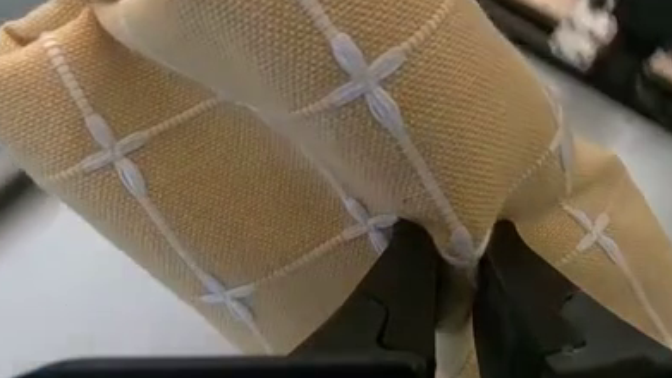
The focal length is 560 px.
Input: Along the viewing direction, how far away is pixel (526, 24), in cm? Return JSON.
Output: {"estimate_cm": 66.5}
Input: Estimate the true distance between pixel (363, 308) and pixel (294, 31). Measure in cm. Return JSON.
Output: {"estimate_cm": 4.6}
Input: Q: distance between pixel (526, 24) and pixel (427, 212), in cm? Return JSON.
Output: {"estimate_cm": 64.5}
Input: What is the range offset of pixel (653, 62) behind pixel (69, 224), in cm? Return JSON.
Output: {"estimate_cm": 17.9}
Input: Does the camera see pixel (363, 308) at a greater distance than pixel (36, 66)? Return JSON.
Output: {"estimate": false}
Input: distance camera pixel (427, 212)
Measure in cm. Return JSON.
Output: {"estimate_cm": 9.7}
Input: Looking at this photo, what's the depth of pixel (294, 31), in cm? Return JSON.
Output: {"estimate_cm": 9.0}
